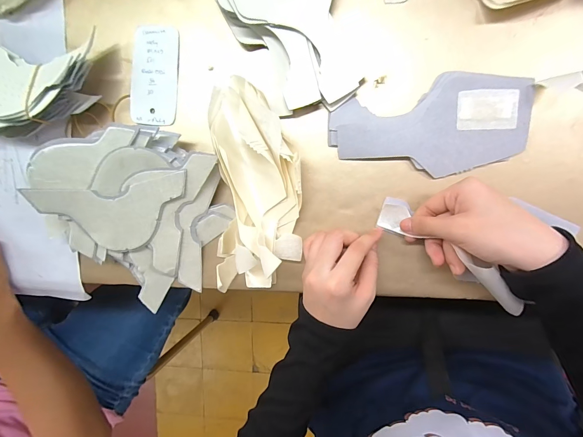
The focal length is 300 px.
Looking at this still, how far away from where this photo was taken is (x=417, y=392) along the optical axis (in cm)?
33.7

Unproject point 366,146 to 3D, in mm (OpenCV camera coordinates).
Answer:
(76, -73, 305)

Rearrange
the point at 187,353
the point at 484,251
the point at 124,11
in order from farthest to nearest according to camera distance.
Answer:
the point at 187,353
the point at 124,11
the point at 484,251

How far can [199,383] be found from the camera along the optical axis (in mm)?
1112

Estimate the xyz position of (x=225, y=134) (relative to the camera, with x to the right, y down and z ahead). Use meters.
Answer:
(-0.067, -0.085, 0.304)

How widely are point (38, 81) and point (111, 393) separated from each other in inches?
20.36

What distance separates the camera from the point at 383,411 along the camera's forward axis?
34.5cm

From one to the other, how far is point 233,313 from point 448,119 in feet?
3.18

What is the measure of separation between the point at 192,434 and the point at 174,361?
0.994 feet

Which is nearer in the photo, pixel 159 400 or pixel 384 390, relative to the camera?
pixel 384 390

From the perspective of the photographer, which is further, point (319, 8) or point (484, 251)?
point (319, 8)

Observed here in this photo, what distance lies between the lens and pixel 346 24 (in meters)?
0.29

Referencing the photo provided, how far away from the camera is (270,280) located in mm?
330

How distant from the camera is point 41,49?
13.32 inches

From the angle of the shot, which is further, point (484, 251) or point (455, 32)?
point (455, 32)

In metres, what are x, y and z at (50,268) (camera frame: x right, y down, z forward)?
(-0.294, 0.061, 0.367)

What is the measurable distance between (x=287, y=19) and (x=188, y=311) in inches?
39.26

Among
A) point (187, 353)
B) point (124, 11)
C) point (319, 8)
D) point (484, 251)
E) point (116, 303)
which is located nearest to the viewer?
point (484, 251)

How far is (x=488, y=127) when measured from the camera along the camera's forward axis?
0.939 feet

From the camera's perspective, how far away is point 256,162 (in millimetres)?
307

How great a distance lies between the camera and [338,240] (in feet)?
0.94

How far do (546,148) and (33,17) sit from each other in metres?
0.56

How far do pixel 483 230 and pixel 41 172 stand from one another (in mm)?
400
